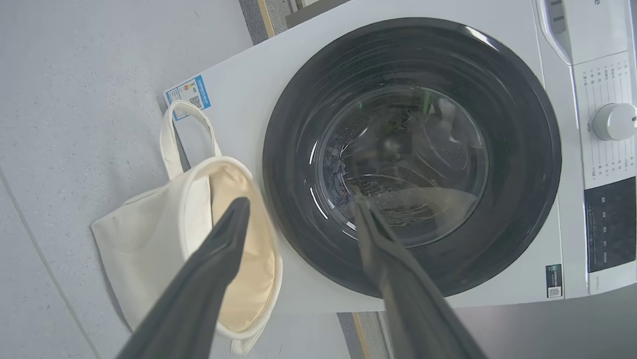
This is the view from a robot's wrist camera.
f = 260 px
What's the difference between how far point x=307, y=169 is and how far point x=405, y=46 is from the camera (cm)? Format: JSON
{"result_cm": 10.7}
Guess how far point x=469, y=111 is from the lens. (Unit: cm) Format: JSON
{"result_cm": 42.6}
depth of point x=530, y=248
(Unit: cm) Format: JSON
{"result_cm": 47.0}
